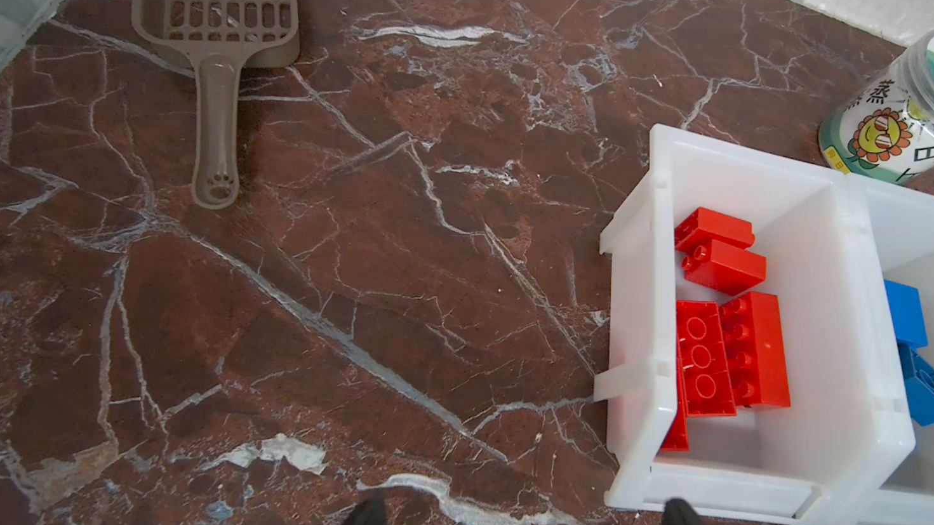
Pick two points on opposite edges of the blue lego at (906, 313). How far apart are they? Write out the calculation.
True size ≈ 4.1 cm
Edge pixels: (900, 283), (913, 347)
Size in the image = √((913 - 900)² + (347 - 283)²) = 65 px
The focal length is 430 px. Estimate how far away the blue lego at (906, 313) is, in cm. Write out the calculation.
Distance from the camera = focal length · true size / size in the image = 430 · 4.1 / 65 = 27.1 cm
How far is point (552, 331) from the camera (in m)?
0.27
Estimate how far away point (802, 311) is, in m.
0.25
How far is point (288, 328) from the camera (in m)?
0.23
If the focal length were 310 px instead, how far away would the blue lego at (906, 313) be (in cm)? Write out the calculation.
Distance from the camera = focal length · true size / size in the image = 310 · 4.1 / 65 = 19.6 cm
